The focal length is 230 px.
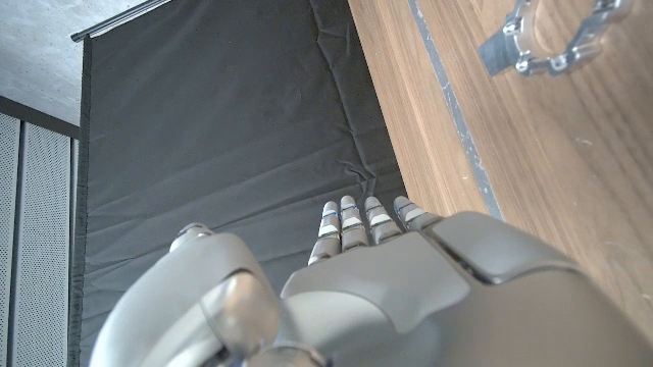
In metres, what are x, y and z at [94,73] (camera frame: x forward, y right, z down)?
(0.742, -0.742, -0.348)

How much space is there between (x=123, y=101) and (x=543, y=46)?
0.94m

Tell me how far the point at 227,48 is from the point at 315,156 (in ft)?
1.39

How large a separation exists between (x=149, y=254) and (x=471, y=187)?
2.246ft

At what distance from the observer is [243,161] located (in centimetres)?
57.4

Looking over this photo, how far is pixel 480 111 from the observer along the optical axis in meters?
0.21

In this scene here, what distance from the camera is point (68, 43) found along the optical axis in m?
0.88

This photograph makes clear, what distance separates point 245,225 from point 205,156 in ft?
0.69

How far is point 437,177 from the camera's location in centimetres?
33.0

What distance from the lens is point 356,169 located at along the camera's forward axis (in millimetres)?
520

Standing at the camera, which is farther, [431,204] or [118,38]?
[118,38]

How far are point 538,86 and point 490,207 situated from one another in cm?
11.5

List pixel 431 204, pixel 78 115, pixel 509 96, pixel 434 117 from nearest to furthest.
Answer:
pixel 509 96 → pixel 434 117 → pixel 431 204 → pixel 78 115

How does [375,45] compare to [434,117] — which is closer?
[434,117]

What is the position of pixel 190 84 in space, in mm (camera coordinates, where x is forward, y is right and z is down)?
(661, -382, -283)

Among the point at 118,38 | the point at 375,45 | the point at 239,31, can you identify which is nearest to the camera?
the point at 375,45

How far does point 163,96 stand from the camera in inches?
26.31

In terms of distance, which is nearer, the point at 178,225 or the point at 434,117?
the point at 434,117

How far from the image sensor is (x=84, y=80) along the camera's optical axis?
74.4 cm

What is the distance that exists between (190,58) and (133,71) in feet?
0.66

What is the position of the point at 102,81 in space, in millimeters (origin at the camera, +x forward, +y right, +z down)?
(727, -702, -320)

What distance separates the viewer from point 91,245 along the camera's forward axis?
0.60m

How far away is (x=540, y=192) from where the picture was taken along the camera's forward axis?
167 millimetres
